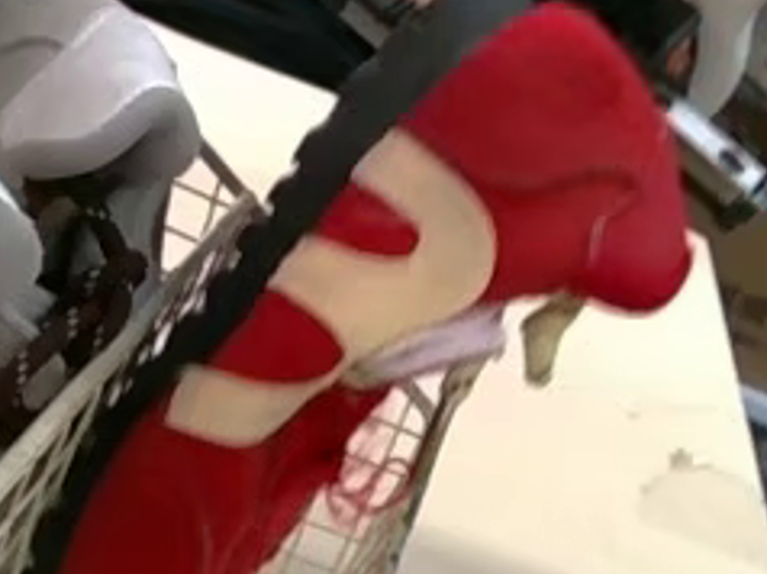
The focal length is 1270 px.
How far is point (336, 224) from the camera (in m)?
0.220
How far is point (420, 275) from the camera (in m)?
0.220
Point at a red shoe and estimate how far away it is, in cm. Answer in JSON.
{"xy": [494, 166], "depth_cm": 21.9}
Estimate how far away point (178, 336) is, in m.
0.233
